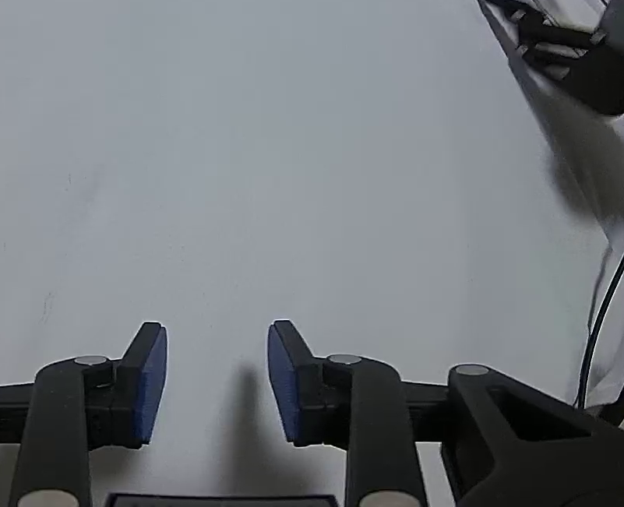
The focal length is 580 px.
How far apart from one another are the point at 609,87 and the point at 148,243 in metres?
0.295

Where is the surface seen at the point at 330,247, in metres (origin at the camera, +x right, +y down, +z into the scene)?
(0.008, -0.003, 0.240)

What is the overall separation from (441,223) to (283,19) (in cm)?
12.7

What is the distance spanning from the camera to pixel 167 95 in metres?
0.222

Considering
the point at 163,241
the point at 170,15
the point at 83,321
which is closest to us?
the point at 83,321

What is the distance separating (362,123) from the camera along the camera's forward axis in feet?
0.898

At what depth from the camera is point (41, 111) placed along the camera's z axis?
7.49 inches

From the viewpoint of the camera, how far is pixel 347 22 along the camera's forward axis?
29.6 centimetres

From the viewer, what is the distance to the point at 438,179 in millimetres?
289

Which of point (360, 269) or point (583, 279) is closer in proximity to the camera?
point (360, 269)

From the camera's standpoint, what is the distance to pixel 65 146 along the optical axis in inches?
7.55

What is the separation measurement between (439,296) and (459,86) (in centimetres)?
13.8

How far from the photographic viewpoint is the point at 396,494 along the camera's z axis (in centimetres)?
6.7

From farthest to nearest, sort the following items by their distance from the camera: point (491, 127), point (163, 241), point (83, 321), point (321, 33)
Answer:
point (491, 127), point (321, 33), point (163, 241), point (83, 321)

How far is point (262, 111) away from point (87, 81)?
7.6 cm

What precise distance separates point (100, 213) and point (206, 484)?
0.100 meters

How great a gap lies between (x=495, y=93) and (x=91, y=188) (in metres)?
0.263

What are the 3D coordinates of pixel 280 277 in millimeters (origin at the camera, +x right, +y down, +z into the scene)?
(-12, 9, 222)

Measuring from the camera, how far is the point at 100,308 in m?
0.182

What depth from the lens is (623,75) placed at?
31.0 cm

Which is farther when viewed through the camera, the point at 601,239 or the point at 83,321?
the point at 601,239

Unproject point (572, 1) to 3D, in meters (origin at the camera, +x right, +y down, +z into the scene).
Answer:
(0.276, -0.245, 0.510)

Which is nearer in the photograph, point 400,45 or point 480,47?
point 400,45
